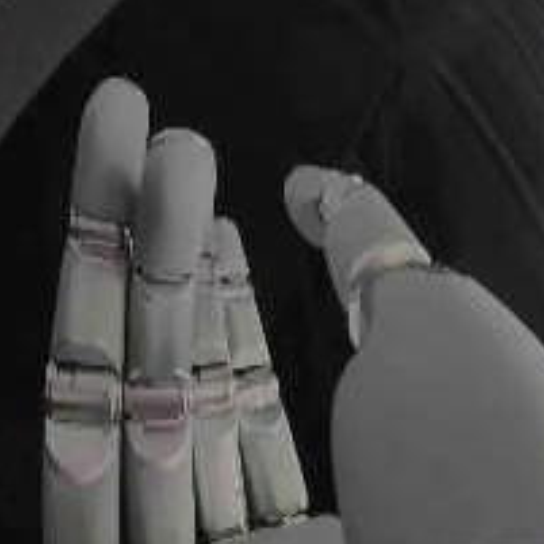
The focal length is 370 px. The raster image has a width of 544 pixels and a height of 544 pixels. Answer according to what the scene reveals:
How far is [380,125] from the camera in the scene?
80.8cm

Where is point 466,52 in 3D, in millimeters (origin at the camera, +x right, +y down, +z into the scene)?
(631, -602, 1023)

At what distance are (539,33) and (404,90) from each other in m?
1.255

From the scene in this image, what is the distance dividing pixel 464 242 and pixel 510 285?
257 millimetres

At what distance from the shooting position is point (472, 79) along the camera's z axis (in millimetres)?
1016

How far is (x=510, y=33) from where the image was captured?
3.954 ft

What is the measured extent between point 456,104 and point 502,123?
271mm

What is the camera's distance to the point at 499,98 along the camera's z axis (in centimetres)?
108.3

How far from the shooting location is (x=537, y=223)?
1108mm

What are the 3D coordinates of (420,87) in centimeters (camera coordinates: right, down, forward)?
(39.7, -41.2, 89.6)

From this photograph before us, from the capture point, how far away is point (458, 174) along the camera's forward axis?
926 mm

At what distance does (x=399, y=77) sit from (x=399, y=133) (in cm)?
13.9

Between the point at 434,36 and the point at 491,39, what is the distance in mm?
393

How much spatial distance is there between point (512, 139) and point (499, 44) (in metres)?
0.336

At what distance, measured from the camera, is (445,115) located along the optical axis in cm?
93.1

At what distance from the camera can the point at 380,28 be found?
2.789 feet

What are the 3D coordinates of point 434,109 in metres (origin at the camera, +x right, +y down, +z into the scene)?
(0.443, -0.371, 0.911)

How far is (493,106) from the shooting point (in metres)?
1.056
